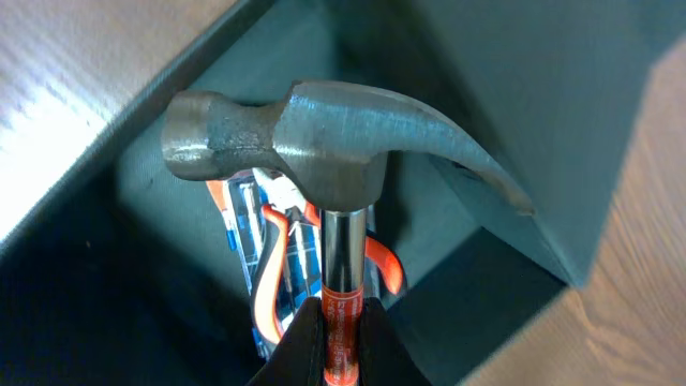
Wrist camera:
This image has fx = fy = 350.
Q1. The surface at (x=24, y=102) and the surface at (x=208, y=125): which of them is farther from the lens?
A1. It would be the surface at (x=24, y=102).

Q2. The surface at (x=49, y=366) and the surface at (x=386, y=115): which of them is farther from the lens?
A2. It would be the surface at (x=49, y=366).

Q3. The surface at (x=34, y=296) and the surface at (x=572, y=168): which of them is farther from the lens?
A3. It would be the surface at (x=572, y=168).

Q4. I'm wondering how far the surface at (x=34, y=296) is from the surface at (x=545, y=264).
A4. ~9.4 in

